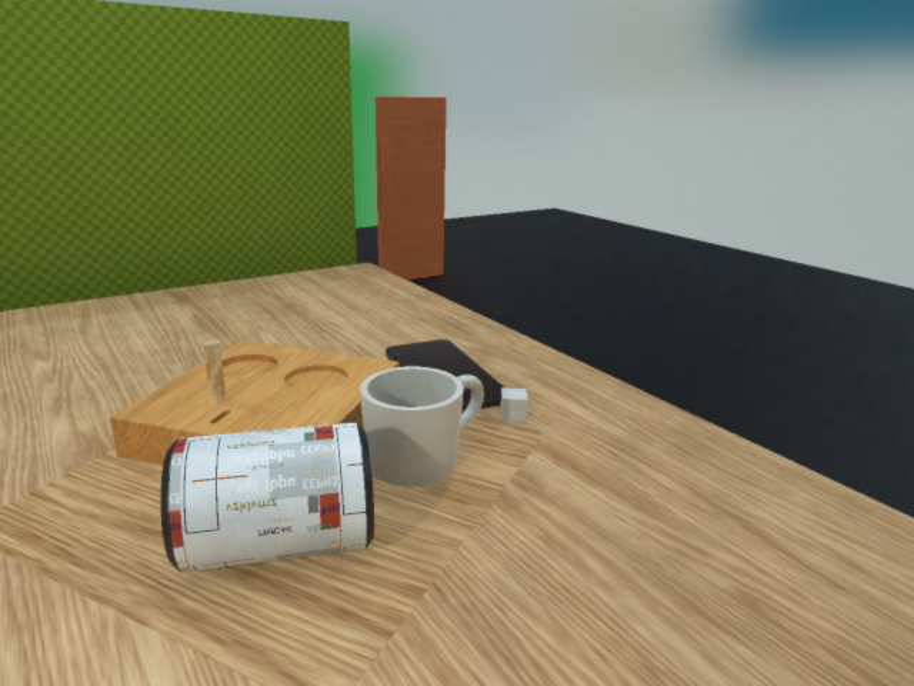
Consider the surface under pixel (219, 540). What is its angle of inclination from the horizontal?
about 88°
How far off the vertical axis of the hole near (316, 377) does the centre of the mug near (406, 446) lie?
about 11 cm
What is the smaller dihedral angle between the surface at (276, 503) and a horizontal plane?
about 65°
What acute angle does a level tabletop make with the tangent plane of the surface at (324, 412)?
about 0°
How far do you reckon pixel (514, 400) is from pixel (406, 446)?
about 13 cm
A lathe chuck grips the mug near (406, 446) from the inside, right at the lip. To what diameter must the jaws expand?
about 6 cm
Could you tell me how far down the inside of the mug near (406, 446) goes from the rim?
about 6 cm
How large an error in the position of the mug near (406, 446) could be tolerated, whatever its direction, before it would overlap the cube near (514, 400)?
about 3 cm
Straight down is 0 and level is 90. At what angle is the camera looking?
about 69°
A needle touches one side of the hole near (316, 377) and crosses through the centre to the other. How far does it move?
about 5 cm
